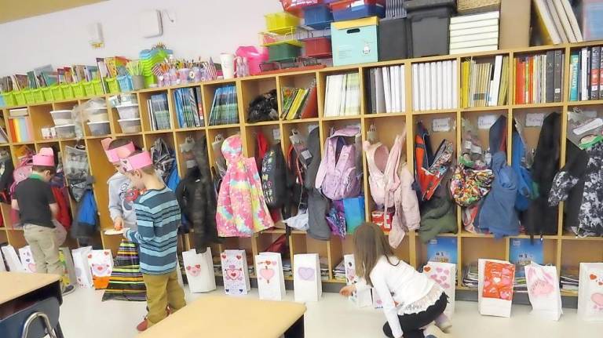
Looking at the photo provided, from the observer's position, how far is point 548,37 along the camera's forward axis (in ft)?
9.30

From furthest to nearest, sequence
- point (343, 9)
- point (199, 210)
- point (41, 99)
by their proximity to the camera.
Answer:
point (41, 99)
point (199, 210)
point (343, 9)

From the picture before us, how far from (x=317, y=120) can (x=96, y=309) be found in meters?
2.54

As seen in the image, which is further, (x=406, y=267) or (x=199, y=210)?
(x=199, y=210)

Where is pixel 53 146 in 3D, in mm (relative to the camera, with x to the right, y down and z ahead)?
(-2671, -245, 4582)

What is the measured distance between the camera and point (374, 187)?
330 cm

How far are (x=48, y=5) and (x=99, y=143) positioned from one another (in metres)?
1.59

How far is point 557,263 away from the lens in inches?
119

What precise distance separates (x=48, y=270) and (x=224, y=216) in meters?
1.97

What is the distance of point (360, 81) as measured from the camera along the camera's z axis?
3.23 meters

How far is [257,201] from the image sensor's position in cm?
358

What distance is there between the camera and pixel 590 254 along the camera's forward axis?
10.5 ft

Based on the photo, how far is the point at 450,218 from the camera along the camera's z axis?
3.18 metres

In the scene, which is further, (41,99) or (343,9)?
(41,99)

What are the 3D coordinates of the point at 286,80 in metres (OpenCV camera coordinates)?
(-0.13, -0.76, 3.66)

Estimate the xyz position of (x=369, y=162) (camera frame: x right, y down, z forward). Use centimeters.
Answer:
(52, -5, 327)

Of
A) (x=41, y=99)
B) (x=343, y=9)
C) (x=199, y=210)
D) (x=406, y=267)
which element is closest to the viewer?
(x=406, y=267)

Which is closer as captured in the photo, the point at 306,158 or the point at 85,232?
the point at 306,158

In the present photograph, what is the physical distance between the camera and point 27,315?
2.04m

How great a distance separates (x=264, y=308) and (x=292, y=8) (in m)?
2.31

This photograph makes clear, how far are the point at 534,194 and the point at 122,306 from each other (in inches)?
136

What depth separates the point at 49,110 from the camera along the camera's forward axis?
4.58 metres

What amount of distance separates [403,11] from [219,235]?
2341mm
